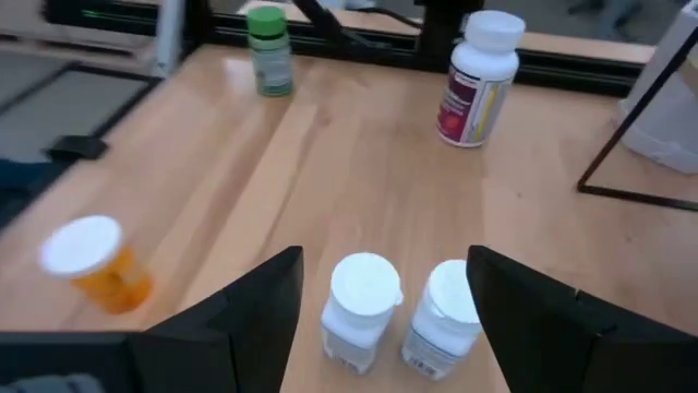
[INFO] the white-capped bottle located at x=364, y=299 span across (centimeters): 3.7
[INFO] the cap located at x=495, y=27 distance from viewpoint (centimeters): 32.2
